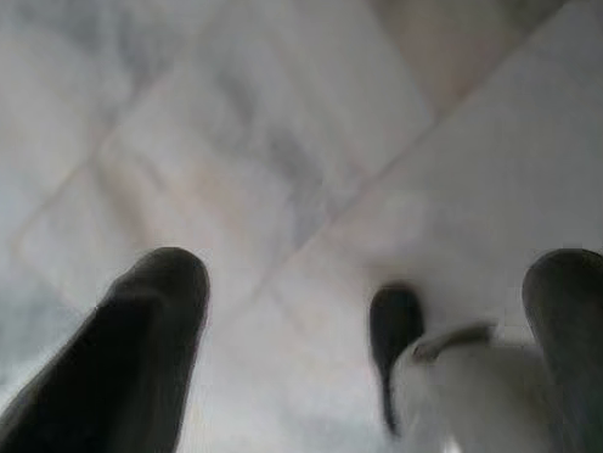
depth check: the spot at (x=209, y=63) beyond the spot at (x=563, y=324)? yes
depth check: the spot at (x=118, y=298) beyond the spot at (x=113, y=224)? no
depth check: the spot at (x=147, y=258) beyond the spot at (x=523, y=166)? no
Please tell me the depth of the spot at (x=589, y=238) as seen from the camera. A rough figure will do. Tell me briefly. About 23 inches from the camera.
